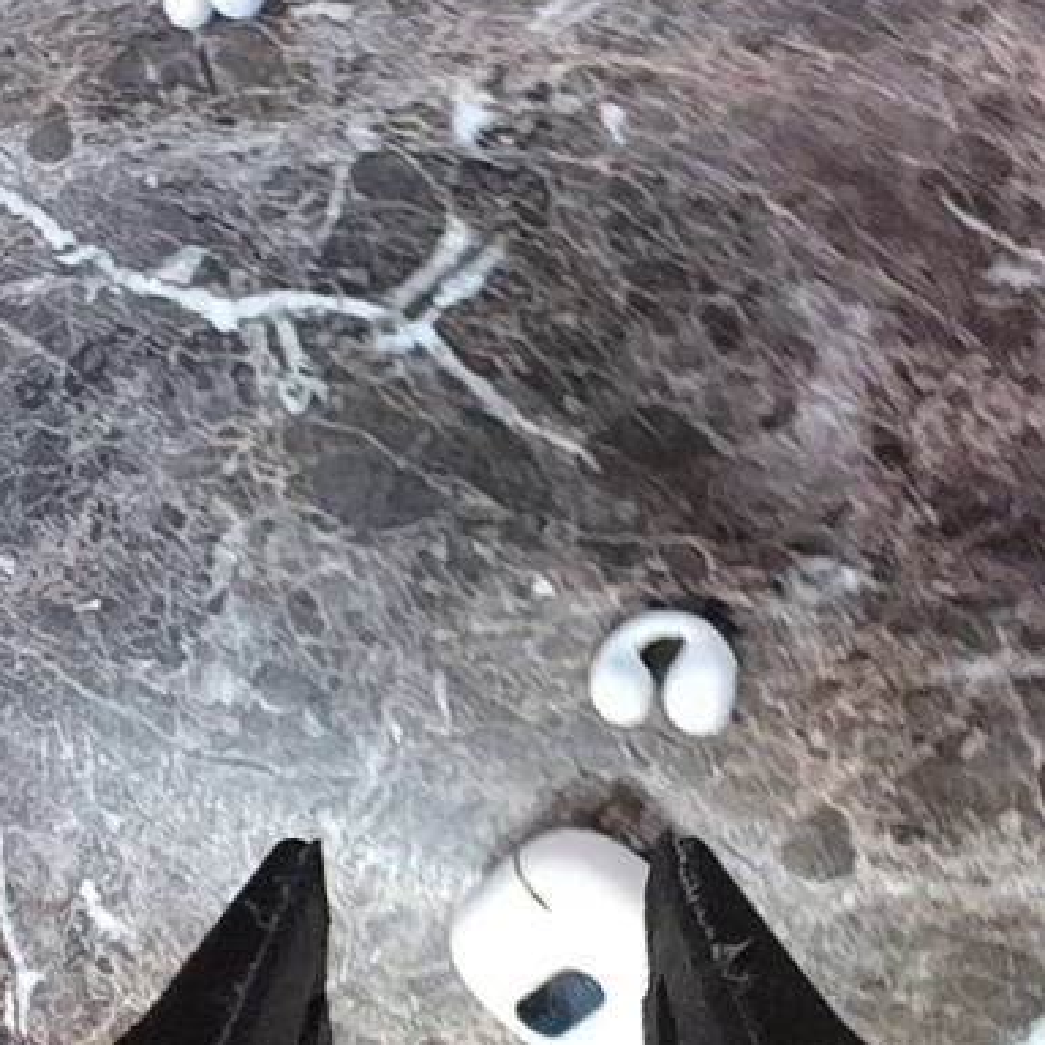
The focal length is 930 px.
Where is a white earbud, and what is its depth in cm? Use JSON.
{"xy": [700, 692], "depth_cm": 16.5}
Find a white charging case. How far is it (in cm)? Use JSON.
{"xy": [548, 940], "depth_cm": 15.6}
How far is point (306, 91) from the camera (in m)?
0.203
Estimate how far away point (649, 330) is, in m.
0.181
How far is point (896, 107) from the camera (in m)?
0.171
